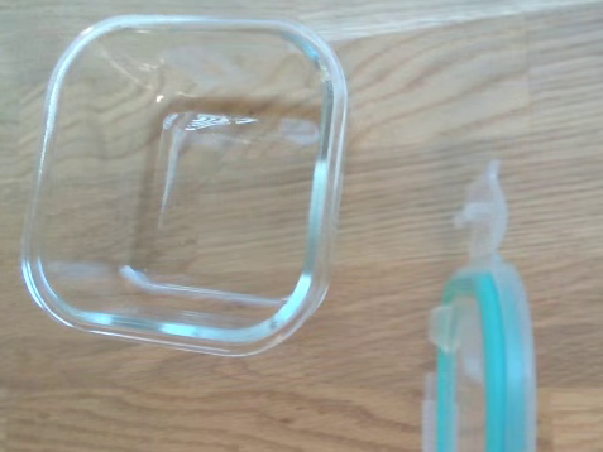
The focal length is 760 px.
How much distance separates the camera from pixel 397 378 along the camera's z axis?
1.006ft

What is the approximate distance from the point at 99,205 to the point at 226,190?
6.7 cm

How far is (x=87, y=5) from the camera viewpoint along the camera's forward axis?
1.274 feet

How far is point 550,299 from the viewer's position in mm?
291

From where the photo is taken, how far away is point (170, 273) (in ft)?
1.14

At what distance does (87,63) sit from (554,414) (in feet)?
0.87

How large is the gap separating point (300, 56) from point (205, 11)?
55 mm

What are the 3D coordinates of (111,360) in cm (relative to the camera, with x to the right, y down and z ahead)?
(-8.7, 6.2, 35.2)

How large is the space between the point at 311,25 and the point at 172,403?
180 mm

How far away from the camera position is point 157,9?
0.37 metres

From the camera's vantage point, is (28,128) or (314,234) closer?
(314,234)

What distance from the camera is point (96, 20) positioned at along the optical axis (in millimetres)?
386

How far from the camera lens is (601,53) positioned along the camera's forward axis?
30.0cm

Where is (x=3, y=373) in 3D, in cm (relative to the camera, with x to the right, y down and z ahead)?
(-14.3, 7.1, 37.1)

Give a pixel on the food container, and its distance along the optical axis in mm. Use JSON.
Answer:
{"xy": [188, 178], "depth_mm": 353}

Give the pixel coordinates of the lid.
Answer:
(484, 410)

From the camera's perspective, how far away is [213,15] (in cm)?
36.3

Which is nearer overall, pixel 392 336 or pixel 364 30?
pixel 392 336

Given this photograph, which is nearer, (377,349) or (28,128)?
(377,349)
